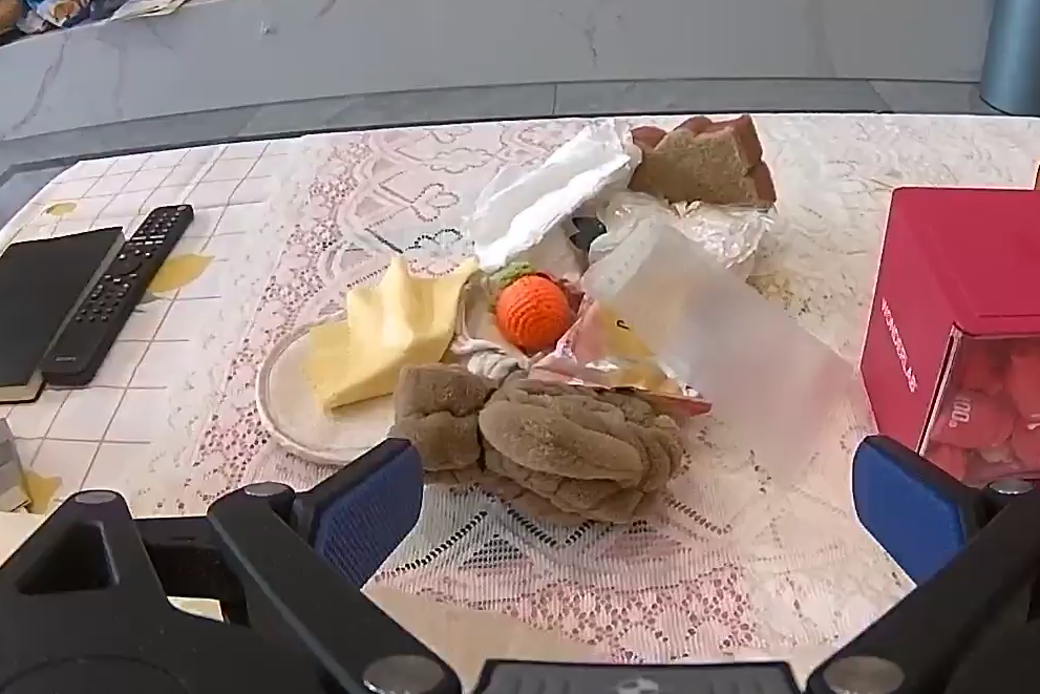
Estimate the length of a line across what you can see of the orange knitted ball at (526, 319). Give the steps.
True size ≈ 4.2 cm
Edges: (508, 338), (560, 286)
Size in pixels = √((560 − 508)² + (338 − 286)²) = 74 px
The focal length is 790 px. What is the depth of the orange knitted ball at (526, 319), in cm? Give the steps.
Distance from the camera = focal length × true size / size in pixels = 790 × 4.2 / 74 = 44.8 cm
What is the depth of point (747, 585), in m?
0.33
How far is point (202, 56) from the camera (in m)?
1.77
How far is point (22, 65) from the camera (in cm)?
172.4
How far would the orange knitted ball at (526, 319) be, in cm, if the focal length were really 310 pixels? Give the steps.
Distance from the camera = focal length × true size / size in pixels = 310 × 4.2 / 74 = 17.6 cm
